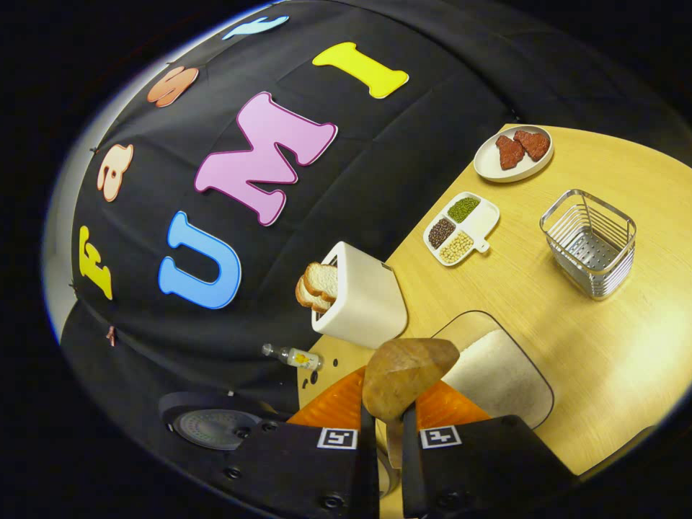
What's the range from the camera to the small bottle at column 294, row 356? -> 59.6 centimetres
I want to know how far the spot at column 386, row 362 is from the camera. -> 8.3 centimetres
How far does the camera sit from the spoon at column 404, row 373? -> 7.7 centimetres
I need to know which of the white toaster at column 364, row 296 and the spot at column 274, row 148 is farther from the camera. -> The spot at column 274, row 148
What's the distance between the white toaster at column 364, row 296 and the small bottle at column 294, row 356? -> 36.6 centimetres
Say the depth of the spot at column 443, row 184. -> 64.3 centimetres
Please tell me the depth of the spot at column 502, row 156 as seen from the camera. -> 37.2 centimetres
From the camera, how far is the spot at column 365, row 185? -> 61.5 centimetres
